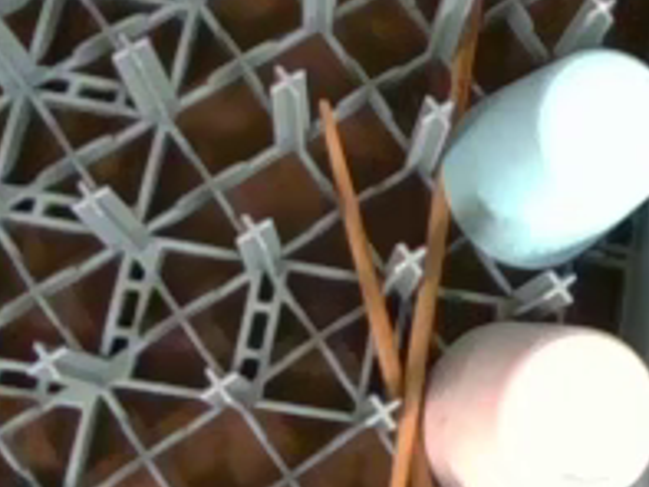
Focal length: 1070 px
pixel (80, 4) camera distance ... 18.6 inches.
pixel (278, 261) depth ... 17.6 inches.
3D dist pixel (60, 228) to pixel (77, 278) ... 0.8 inches.
